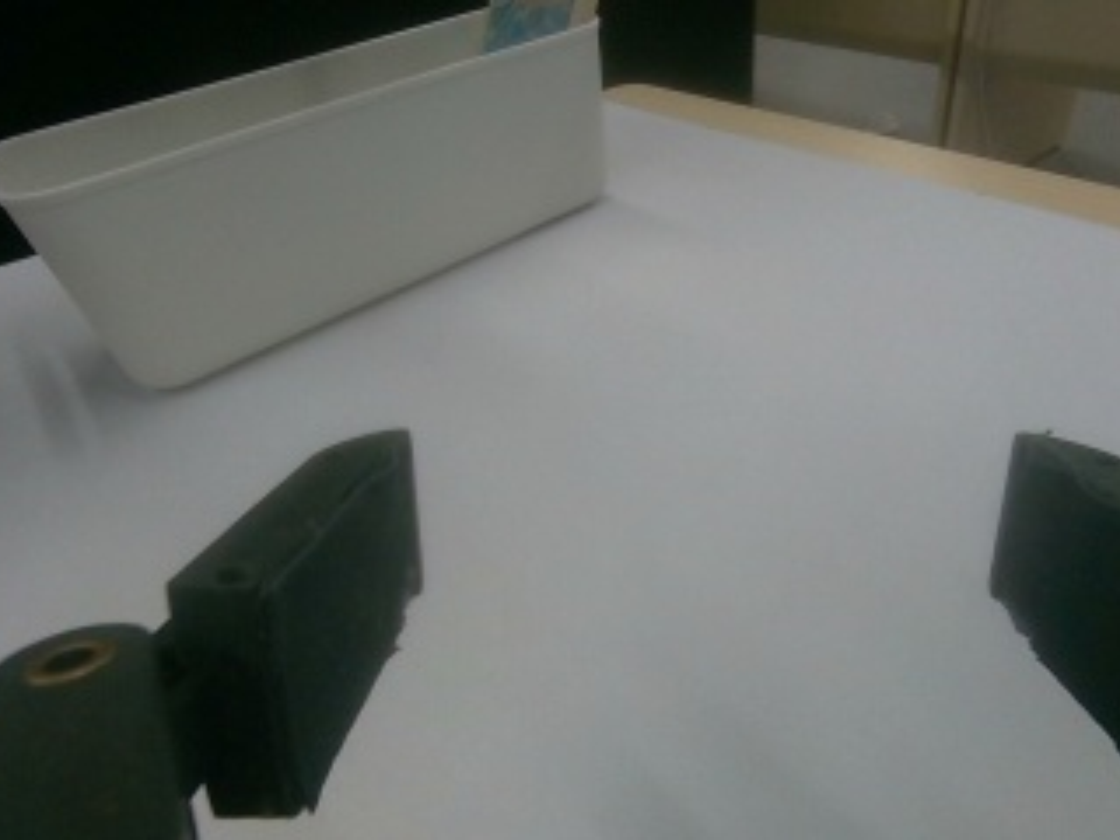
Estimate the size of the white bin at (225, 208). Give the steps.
True span ~ 25.8 cm
Edges: (55, 272), (599, 124)
Span in the image = sqrt((599 - 55)**2 + (272 - 124)**2) = 564 px
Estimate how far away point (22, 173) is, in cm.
33.4
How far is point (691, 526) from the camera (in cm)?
24.4
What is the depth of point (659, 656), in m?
0.209
